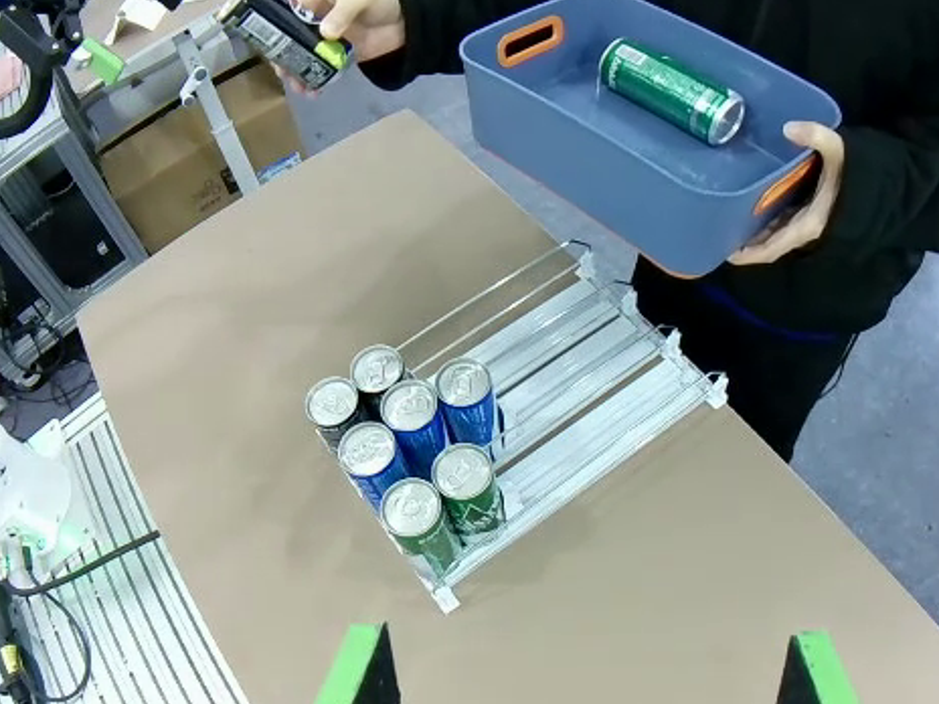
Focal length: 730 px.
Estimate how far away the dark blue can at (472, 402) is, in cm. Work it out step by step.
Physical size: about 4.7 cm
Opposite edges: (442, 408), (494, 398)
Size in pixels = sqrt((494 - 442)^2 + (408 - 398)^2) = 53 px
Depth = focal length * physical size / size in pixels = 730 * 4.7 / 53 = 64.7 cm
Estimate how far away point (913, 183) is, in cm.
53.7
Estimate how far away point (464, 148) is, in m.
2.188
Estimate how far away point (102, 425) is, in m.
0.939
